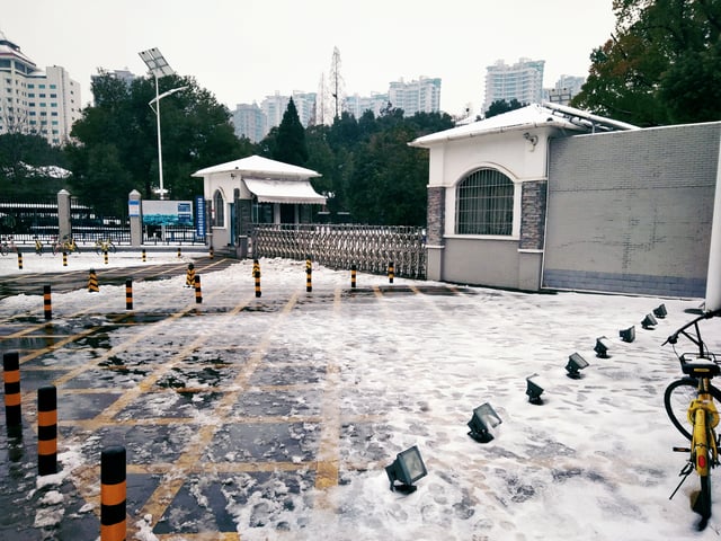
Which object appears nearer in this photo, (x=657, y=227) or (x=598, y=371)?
(x=598, y=371)

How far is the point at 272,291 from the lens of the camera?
607 inches

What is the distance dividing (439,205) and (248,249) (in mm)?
12637

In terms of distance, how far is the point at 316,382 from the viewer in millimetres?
6961

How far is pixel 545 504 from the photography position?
4.00 meters

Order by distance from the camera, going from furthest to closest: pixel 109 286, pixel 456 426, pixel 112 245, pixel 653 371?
pixel 112 245 → pixel 109 286 → pixel 653 371 → pixel 456 426

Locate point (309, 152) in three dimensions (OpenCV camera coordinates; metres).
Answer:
(-5.52, -12.67, 54.41)

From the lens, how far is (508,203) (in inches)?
597

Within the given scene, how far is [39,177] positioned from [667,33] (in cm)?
6155

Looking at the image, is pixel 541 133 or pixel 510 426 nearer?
pixel 510 426

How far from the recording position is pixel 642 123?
26.7 meters

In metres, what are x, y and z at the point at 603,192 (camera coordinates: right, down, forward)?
(6.48, -2.09, 13.48)

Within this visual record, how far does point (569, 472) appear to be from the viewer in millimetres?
4492

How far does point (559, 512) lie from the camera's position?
12.8 feet

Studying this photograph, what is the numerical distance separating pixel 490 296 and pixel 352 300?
3904mm

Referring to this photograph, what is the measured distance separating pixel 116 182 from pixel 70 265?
22.2 meters

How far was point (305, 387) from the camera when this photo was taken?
6793mm

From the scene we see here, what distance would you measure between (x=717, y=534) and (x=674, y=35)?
2676cm

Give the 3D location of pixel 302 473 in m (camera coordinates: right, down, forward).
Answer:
(-0.52, 1.82, 4.52)

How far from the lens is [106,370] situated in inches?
297

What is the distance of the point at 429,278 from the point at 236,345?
9634 millimetres

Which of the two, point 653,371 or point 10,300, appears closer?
point 653,371

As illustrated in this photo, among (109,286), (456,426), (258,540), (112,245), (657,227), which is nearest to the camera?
(258,540)
